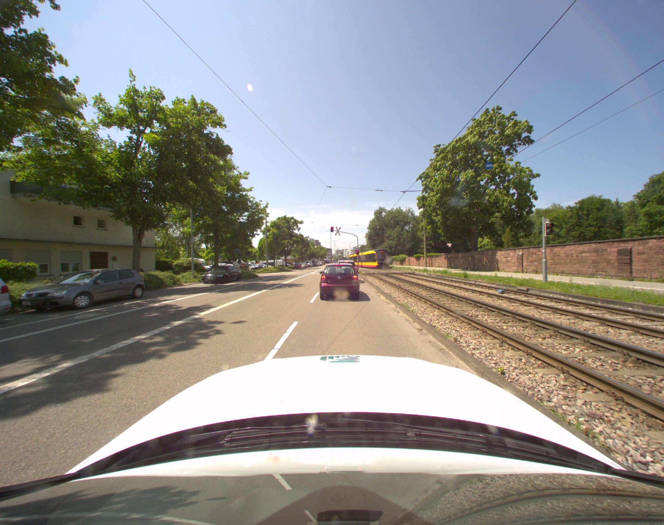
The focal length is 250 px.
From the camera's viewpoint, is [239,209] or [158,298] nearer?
[158,298]

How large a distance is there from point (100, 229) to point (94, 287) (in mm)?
15165

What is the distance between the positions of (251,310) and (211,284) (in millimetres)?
13771

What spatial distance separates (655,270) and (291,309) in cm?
1657

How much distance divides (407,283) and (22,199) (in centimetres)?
2528

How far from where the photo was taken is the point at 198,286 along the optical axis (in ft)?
58.4

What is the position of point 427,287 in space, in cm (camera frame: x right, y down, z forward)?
(501, 143, 1374)

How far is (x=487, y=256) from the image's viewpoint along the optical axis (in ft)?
81.6

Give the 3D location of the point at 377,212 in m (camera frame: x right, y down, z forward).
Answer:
(12.65, -14.80, 77.45)

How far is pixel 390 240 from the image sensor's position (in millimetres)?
73783

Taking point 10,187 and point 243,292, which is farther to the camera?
point 10,187

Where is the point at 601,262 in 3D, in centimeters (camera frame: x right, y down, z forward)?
(1478, 9, 1389)

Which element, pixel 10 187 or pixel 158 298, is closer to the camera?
pixel 158 298

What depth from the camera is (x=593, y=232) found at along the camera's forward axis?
60.0m

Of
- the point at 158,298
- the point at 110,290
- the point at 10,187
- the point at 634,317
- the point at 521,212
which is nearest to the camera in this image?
the point at 634,317

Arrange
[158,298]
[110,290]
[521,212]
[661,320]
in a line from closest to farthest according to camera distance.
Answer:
1. [661,320]
2. [110,290]
3. [158,298]
4. [521,212]

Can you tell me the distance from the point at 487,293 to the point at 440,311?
460cm

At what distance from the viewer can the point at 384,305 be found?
859 centimetres

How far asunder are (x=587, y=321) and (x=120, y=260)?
29983mm

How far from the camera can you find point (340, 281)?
970 centimetres

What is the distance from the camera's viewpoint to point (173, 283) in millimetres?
17828

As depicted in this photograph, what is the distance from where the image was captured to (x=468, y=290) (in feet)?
40.0

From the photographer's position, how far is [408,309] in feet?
24.2
